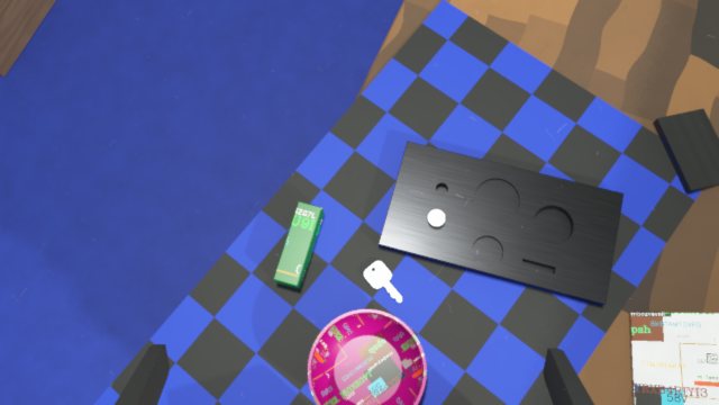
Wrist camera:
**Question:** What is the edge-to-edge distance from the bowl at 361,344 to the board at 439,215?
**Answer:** 6.2 cm

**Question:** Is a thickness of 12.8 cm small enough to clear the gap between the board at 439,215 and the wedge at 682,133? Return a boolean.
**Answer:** false

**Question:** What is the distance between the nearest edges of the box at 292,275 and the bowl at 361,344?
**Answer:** 4.6 cm

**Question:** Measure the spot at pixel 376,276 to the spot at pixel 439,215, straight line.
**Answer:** 7.9 cm

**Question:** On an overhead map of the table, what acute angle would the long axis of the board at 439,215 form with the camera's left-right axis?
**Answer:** 16°

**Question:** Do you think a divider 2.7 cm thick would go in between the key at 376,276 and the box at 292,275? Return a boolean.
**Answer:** true

